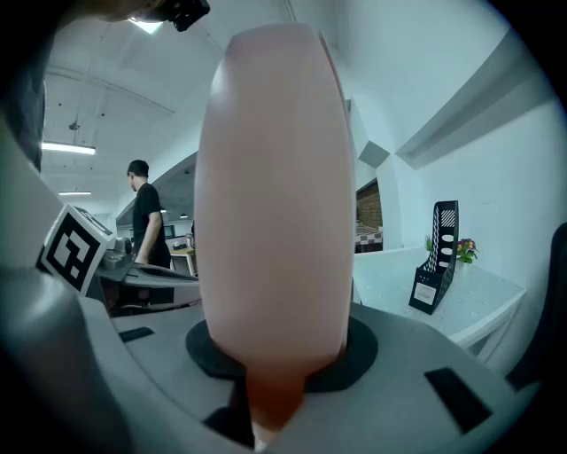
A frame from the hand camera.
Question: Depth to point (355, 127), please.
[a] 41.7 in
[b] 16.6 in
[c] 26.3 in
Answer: a

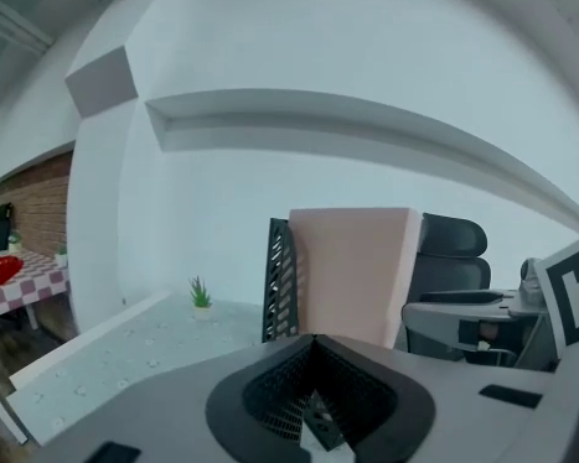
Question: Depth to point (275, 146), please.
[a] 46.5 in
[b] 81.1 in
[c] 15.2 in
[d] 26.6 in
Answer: d

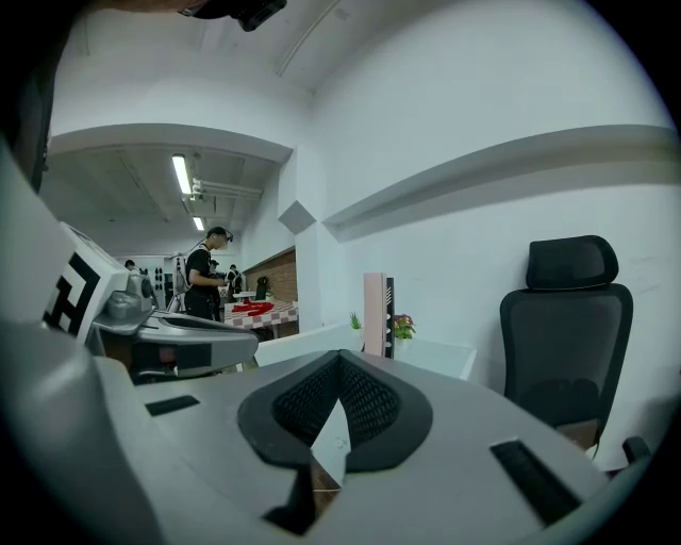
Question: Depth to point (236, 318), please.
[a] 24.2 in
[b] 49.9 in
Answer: b

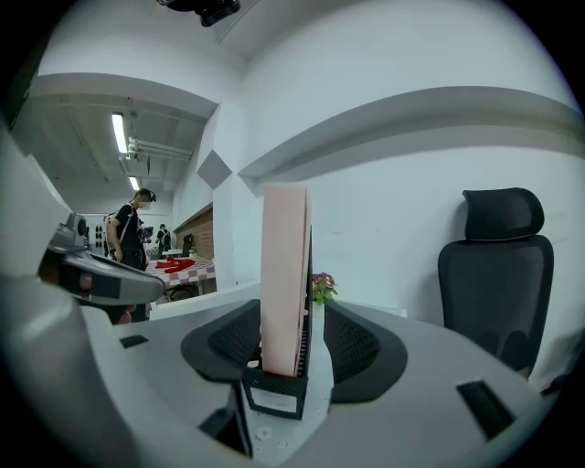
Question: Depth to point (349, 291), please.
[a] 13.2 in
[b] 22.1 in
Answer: b

